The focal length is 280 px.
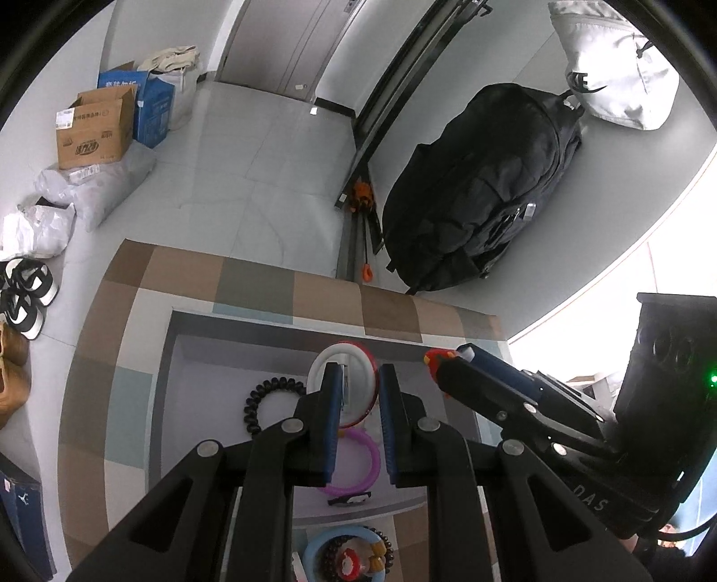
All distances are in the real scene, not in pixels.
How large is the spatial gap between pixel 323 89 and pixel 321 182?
51.10 inches

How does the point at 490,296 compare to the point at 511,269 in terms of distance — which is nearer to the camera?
the point at 511,269

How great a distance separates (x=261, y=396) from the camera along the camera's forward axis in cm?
16.0

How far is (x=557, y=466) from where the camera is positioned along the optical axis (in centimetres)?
6.5

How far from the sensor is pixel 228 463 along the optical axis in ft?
0.210

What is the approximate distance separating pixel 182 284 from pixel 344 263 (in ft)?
2.326

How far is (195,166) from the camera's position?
2.762 ft

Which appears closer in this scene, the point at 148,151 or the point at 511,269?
the point at 511,269

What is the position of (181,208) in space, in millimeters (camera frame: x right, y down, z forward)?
(-564, -312, 717)

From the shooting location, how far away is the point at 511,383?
0.439 feet

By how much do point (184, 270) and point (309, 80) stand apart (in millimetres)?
2243

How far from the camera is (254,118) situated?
1.255 metres

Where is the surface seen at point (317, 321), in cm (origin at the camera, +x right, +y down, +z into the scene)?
(-3.2, 1.3, 22.2)

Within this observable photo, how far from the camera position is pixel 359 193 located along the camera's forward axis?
40.78 inches

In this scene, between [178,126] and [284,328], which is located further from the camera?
[178,126]

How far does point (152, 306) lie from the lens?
0.515 ft

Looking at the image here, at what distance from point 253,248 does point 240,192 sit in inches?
11.12

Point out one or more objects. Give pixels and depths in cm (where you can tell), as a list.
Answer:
- black coiled hair tie [262, 403]
- flat round disc [347, 356]: 12.8 cm
- open grey box [166, 381]: 10.6 cm
- black clip [349, 498]: 13.3 cm
- purple ring [359, 474]
- small trinket [434, 358]: 12.8 cm
